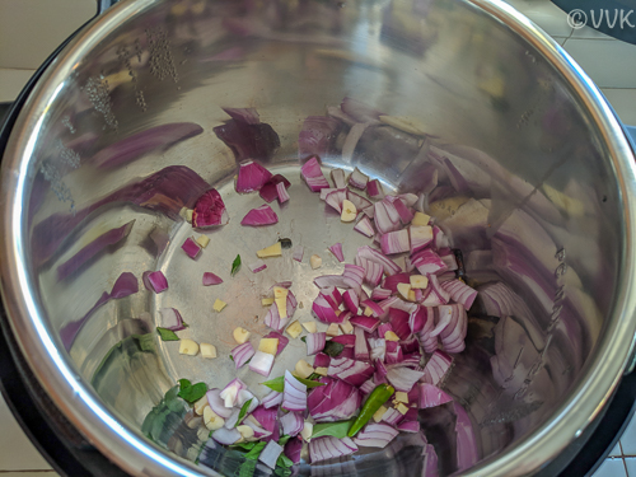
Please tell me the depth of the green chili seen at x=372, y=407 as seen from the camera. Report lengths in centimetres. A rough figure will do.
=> 32 centimetres or so.
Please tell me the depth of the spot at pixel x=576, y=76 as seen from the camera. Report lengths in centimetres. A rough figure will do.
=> 29 centimetres or so.
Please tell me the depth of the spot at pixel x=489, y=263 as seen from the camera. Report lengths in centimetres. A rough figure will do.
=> 35 centimetres or so.
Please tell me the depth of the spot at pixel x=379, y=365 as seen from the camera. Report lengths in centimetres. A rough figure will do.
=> 34 centimetres or so.
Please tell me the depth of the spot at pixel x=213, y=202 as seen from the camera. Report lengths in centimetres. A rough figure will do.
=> 39 centimetres or so.
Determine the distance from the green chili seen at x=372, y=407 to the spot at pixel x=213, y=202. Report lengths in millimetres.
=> I'd say 158 millimetres.
